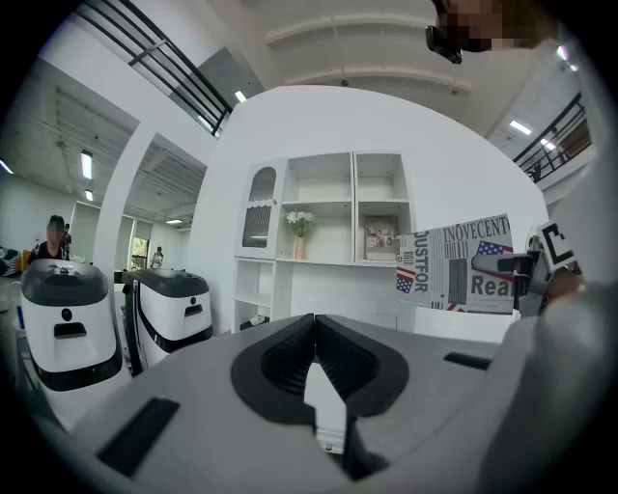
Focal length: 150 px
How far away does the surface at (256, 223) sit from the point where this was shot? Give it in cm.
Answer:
81.9 centimetres from the camera.
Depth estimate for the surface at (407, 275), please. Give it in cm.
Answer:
Roughly 30.4 centimetres from the viewpoint.
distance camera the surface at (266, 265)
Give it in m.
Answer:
It's 1.046 metres away.
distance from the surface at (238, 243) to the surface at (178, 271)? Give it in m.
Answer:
Just about 0.642 metres.
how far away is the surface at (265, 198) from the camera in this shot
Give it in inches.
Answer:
Looks like 32.5 inches.
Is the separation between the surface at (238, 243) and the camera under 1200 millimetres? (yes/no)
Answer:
Yes.
